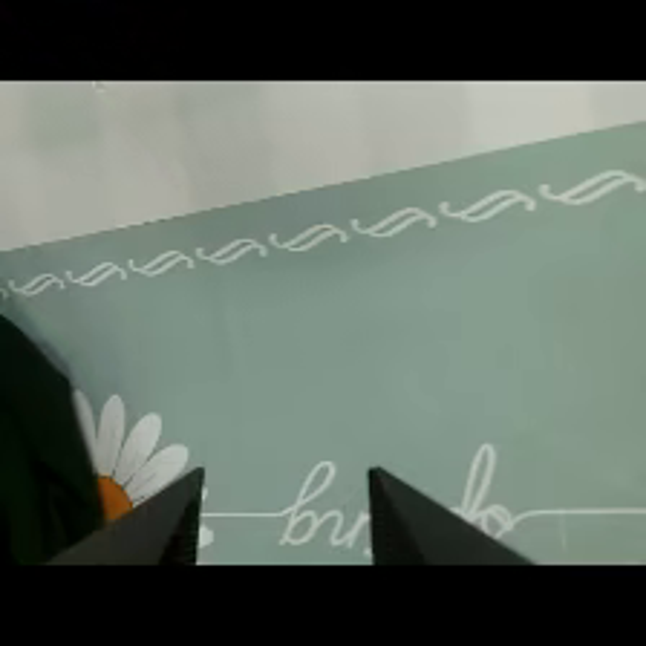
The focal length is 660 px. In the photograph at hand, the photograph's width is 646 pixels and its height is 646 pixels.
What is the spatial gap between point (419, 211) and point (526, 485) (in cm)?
11.4

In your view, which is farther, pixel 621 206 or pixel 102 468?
pixel 102 468

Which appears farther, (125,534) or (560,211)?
(560,211)

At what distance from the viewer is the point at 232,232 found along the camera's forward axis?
0.291 meters

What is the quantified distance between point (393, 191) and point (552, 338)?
8.3cm

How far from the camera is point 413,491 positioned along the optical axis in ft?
0.573

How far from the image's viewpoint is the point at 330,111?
26.9 cm

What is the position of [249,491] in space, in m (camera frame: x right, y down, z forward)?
(-0.014, 0.061, 0.302)

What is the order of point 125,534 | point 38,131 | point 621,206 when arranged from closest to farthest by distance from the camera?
point 125,534 → point 621,206 → point 38,131

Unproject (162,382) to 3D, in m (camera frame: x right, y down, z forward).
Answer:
(-0.056, 0.011, 0.314)

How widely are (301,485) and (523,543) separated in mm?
93

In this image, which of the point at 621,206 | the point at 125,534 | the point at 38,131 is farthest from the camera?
the point at 38,131

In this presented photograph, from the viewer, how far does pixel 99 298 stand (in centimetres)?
32.2

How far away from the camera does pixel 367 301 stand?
0.271 m

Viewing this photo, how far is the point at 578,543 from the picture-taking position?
0.820 ft

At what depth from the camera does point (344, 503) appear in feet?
0.937

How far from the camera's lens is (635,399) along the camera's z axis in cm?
23.6

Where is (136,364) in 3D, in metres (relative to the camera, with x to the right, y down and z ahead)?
(-0.069, 0.003, 0.318)

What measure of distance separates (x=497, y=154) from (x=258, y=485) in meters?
0.171

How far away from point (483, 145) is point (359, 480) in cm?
14.2

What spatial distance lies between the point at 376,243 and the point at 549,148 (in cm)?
7.1

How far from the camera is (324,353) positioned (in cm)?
28.1
